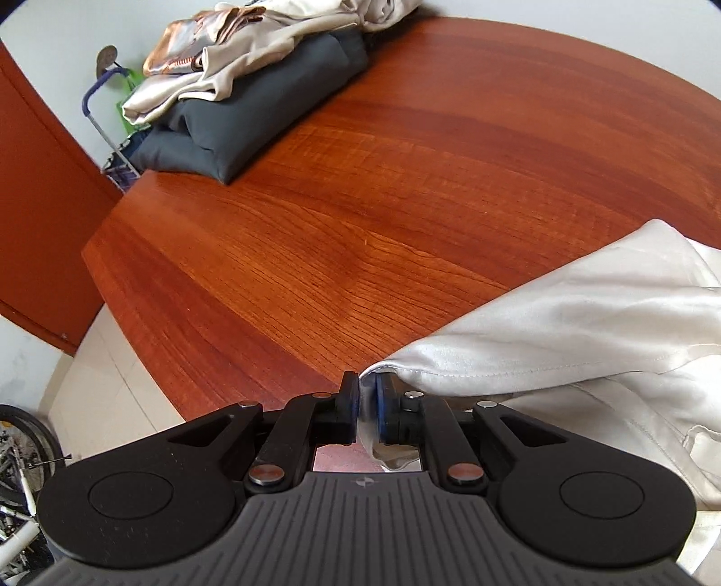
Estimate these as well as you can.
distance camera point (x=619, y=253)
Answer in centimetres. ~16.1 centimetres
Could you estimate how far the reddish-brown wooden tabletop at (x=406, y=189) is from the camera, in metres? ~0.250 metres
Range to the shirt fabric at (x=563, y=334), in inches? ~5.9 inches
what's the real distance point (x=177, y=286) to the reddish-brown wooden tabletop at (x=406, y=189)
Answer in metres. ~0.211 metres
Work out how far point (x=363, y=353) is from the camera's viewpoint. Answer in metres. ~0.197 metres
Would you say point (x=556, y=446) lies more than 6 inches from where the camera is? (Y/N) N
